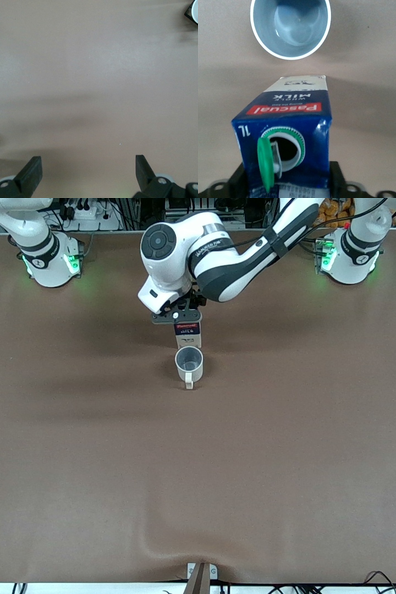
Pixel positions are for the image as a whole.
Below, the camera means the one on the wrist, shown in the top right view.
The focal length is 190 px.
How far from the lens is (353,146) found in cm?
34.5

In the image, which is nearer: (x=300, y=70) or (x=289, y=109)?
(x=289, y=109)

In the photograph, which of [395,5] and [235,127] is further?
[395,5]

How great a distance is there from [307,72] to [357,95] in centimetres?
9.2

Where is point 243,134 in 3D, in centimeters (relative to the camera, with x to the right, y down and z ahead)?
(-3.5, 2.3, 12.2)

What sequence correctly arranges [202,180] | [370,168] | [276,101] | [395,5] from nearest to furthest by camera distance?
[276,101], [395,5], [370,168], [202,180]

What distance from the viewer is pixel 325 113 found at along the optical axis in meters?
0.120

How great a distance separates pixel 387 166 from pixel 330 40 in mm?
260

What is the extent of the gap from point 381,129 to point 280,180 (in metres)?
0.254

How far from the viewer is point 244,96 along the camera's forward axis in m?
0.332

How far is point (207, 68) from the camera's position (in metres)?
0.321

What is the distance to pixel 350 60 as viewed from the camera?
11.41 inches

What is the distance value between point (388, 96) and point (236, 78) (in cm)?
25.6

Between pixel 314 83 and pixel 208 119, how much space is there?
0.777 feet

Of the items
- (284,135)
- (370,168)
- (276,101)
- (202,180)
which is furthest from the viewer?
(202,180)

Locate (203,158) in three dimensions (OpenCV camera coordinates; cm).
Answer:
(-19.7, 12.5, 39.5)

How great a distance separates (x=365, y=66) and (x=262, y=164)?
0.236m

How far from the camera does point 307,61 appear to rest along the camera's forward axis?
29.9 centimetres

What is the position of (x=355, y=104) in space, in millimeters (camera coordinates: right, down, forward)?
(99, 10, 316)

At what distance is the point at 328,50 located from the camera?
28.8cm

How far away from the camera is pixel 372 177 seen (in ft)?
1.205

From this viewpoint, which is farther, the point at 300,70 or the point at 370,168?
the point at 370,168

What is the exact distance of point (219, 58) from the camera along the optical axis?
0.312 meters
